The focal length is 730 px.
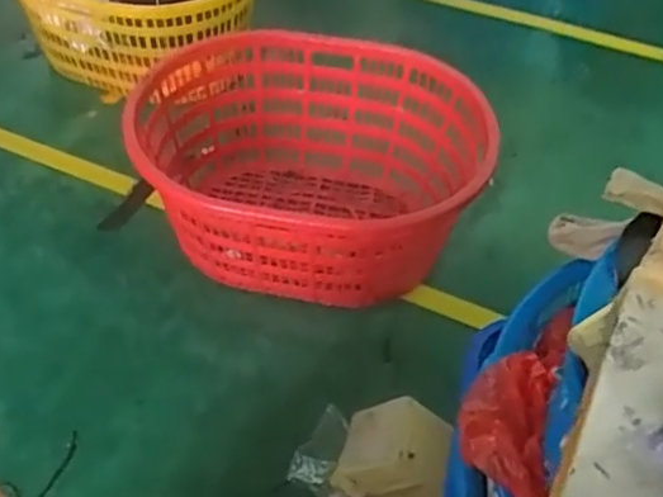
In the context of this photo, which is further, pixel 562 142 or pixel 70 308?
pixel 562 142

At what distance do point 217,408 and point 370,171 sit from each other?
22.94 inches

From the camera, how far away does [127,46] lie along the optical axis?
1608mm

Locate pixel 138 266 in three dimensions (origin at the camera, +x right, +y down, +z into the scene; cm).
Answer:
(-37.2, 3.6, 140.1)

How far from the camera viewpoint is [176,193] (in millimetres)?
1211

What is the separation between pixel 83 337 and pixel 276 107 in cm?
59.5

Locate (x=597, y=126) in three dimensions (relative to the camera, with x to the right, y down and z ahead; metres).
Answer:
(0.611, -0.281, 1.716)

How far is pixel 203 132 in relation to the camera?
1520 millimetres

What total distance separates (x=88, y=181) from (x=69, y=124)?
0.760 ft

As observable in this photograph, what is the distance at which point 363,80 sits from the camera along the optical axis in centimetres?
140.4

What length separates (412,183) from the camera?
4.851ft

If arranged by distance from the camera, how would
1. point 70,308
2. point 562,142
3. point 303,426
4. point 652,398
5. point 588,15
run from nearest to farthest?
point 652,398 < point 303,426 < point 70,308 < point 562,142 < point 588,15

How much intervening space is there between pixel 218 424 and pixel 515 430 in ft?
1.98

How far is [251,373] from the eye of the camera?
1.24 metres

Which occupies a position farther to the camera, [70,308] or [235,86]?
[235,86]

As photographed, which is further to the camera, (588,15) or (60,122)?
(588,15)

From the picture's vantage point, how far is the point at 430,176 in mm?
1456

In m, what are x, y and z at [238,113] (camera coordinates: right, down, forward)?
(-0.192, -0.280, 1.515)

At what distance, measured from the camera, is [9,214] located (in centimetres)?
149.8

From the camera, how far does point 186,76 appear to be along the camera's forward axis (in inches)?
57.03

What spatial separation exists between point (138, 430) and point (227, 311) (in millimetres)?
257

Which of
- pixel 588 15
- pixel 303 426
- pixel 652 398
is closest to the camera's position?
pixel 652 398

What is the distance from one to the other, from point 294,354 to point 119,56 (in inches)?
32.91
